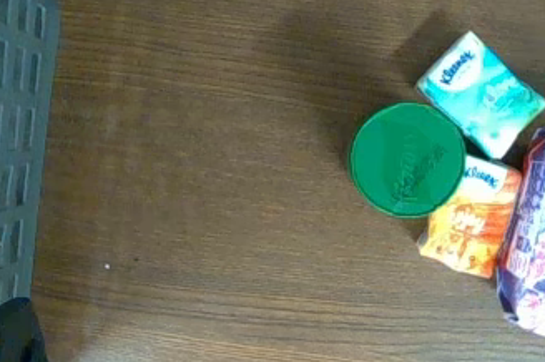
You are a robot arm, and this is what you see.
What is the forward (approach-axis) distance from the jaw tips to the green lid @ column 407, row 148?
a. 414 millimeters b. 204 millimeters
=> b
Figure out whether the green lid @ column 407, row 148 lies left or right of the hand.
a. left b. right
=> b
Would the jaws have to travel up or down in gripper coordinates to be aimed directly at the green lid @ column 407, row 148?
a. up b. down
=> b
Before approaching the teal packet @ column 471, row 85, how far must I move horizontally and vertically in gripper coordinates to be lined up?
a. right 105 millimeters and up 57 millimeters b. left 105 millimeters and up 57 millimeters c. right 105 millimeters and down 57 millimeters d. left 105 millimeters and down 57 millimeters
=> c
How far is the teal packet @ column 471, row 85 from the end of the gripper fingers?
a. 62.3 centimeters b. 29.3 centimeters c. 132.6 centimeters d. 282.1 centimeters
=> b
